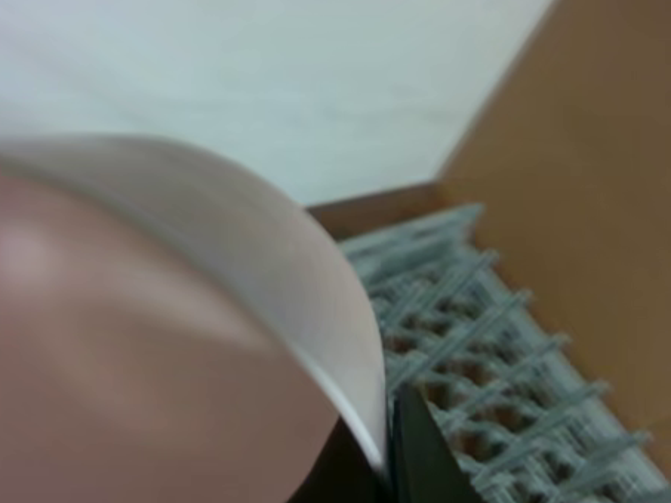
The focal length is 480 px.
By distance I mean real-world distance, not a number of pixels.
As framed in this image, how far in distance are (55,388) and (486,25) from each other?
502 mm

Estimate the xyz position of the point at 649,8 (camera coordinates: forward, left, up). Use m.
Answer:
(0.429, -0.299, 0.232)

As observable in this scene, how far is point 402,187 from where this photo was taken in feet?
2.12

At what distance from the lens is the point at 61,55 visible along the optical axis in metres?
0.29

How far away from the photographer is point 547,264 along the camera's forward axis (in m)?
0.55

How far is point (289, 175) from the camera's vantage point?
49.2cm

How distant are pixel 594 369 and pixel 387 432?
1.783 feet

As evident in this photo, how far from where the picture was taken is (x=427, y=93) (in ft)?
1.70

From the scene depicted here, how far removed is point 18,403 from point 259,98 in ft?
1.02

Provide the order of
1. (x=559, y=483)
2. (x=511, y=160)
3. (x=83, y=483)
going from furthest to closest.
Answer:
(x=511, y=160) → (x=559, y=483) → (x=83, y=483)

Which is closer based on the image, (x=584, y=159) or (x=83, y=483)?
(x=83, y=483)

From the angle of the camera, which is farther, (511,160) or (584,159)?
(511,160)

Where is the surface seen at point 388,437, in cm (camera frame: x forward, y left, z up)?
(7.2, -0.8, -2.8)

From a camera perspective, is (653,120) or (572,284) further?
(572,284)

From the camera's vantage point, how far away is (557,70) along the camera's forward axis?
1.667 ft

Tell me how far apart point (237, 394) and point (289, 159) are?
14.10 inches

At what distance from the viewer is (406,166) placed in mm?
613

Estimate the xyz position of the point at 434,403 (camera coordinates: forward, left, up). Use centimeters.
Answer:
(44.0, -9.3, -14.1)

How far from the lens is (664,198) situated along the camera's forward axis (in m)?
0.44

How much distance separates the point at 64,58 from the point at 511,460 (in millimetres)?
464

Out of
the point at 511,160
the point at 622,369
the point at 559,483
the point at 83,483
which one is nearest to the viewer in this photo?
the point at 83,483

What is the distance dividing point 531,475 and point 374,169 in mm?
365

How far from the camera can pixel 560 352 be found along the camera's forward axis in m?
0.54
